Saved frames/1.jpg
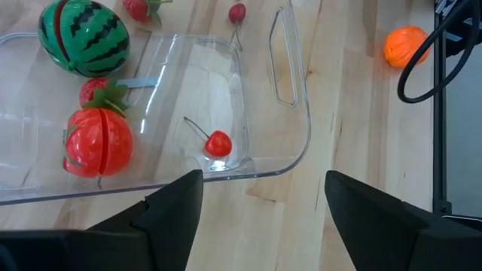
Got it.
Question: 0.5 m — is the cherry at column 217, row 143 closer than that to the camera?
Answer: yes

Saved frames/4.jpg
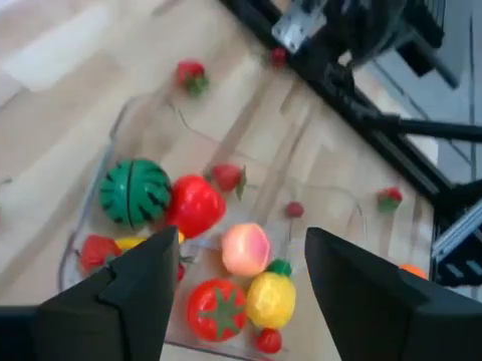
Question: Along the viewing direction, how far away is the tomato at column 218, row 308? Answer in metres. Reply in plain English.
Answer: The tomato at column 218, row 308 lies at roughly 0.272 m from the camera.

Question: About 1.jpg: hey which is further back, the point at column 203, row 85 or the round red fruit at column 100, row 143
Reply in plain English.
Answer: Between the point at column 203, row 85 and the round red fruit at column 100, row 143, the more distant from the lens is the point at column 203, row 85.

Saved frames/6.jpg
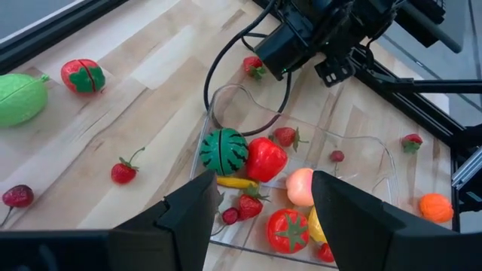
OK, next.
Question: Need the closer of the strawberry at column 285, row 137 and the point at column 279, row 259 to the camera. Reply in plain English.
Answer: When the strawberry at column 285, row 137 and the point at column 279, row 259 are compared by distance to the camera, the closer is the point at column 279, row 259.

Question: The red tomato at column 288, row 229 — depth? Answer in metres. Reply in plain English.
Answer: Looking through the camera, the red tomato at column 288, row 229 is about 0.288 m away.

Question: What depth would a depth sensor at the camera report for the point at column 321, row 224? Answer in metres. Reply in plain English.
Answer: The photo places the point at column 321, row 224 at a depth of 0.096 m.

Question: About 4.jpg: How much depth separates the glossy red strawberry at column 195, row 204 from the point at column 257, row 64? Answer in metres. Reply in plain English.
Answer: The point at column 257, row 64 is more remote from the camera than the glossy red strawberry at column 195, row 204 by 0.210 m.

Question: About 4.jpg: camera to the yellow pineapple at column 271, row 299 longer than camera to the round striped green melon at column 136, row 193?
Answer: yes

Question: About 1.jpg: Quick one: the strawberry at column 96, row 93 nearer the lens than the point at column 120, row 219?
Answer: no

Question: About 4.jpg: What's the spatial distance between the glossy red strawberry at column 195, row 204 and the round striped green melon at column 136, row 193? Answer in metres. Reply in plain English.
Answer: The glossy red strawberry at column 195, row 204 and the round striped green melon at column 136, row 193 are 0.057 m apart.

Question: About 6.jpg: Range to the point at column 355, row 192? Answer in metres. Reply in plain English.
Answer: Judging by eye, the point at column 355, row 192 is 0.082 m from the camera.

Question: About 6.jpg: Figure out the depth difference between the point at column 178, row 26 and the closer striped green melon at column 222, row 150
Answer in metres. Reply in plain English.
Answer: The distance from the camera to the point at column 178, row 26 exceeds that to the striped green melon at column 222, row 150 by 0.133 m.

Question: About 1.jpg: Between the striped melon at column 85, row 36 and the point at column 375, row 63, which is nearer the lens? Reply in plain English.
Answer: Weighing the point at column 375, row 63 against the striped melon at column 85, row 36 for camera distance, the nearer is the striped melon at column 85, row 36.

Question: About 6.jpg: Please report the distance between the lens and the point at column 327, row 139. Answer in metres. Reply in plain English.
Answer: Along the camera's viewing axis, the point at column 327, row 139 is 0.441 m out.

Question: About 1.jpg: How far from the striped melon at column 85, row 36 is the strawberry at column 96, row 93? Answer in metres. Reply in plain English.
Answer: The actual distance between the strawberry at column 96, row 93 and the striped melon at column 85, row 36 is close to 0.042 m.

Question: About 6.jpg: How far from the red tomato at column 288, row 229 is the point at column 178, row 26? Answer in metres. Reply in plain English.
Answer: distance from the point at column 178, row 26 to the red tomato at column 288, row 229 is roughly 0.369 m

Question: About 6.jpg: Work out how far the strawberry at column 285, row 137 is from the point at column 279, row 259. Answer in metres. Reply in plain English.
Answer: The strawberry at column 285, row 137 and the point at column 279, row 259 are 0.174 m apart.

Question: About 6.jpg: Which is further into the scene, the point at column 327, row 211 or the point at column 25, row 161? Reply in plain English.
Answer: Of the point at column 327, row 211 and the point at column 25, row 161, the one with the larger depth is the point at column 25, row 161.

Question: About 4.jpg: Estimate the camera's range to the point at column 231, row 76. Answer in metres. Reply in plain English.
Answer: The camera sees the point at column 231, row 76 at a depth of 0.460 m.

